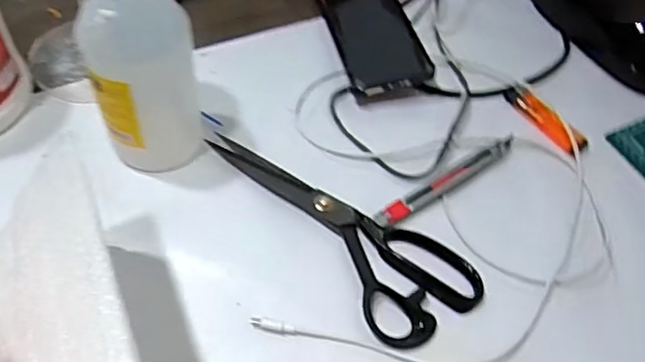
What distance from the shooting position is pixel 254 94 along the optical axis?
0.540 meters

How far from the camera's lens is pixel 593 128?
549mm

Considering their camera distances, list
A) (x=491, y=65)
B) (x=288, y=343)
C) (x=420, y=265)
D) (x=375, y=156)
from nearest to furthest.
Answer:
(x=288, y=343)
(x=420, y=265)
(x=375, y=156)
(x=491, y=65)

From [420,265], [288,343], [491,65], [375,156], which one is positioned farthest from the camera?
[491,65]

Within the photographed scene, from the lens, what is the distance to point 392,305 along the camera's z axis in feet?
1.382

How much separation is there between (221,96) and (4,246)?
0.225 m

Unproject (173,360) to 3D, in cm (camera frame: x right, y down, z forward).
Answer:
(-9.9, 12.0, 39.3)

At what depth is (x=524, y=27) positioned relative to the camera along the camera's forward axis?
2.041 feet

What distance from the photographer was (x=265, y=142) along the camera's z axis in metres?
0.512

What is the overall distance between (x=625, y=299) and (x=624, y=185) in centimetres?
10.8

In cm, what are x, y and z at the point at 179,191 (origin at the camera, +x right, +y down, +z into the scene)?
(-11.3, 0.9, 47.3)

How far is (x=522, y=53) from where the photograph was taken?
596 millimetres

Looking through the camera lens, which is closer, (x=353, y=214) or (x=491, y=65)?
(x=353, y=214)

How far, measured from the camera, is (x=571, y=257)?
1.513 ft

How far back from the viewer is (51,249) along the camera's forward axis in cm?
33.5

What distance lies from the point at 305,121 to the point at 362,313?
0.625 ft

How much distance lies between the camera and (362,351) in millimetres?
403

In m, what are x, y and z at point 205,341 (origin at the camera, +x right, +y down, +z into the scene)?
(-0.080, 0.110, 0.403)

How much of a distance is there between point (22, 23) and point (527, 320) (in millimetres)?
532

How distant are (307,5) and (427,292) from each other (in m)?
0.343

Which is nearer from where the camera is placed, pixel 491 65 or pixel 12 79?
pixel 12 79

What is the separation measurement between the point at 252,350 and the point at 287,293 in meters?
0.049
